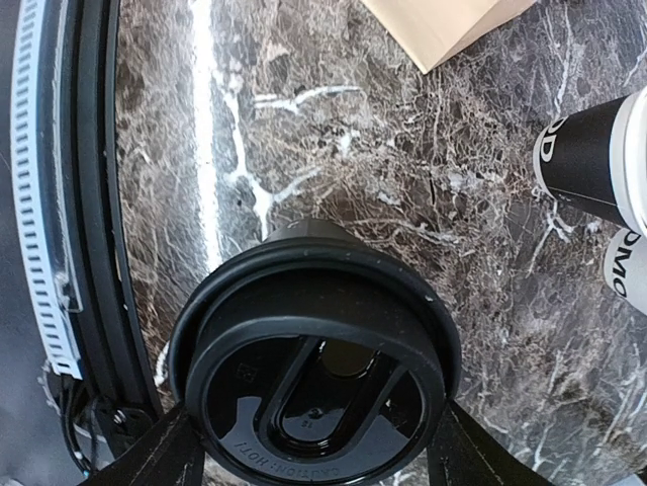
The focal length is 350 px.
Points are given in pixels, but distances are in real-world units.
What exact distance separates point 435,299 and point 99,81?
277 mm

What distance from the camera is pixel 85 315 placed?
254mm

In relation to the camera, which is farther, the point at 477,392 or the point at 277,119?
the point at 477,392

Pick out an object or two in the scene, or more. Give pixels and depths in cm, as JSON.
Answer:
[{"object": "takeout coffee", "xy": [313, 365], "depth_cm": 8.1}]

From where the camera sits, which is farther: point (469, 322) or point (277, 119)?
point (469, 322)

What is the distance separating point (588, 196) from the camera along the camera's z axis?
15.6cm

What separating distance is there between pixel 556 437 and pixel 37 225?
55.3cm

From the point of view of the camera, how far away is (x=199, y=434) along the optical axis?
85mm

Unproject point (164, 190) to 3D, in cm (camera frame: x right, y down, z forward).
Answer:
(-10.7, -3.8, 23.0)

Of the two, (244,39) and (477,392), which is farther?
(477,392)

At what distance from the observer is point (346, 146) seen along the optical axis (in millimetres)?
221

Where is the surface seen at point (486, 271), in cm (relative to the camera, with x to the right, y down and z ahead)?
(12.8, 2.1, 23.5)

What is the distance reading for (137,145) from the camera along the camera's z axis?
0.735ft

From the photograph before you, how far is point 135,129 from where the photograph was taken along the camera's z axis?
0.222 metres

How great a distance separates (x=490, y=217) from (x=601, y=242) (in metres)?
0.119

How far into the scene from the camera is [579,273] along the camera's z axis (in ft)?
0.761

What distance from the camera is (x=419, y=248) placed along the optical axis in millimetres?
233

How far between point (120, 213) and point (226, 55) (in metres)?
0.140
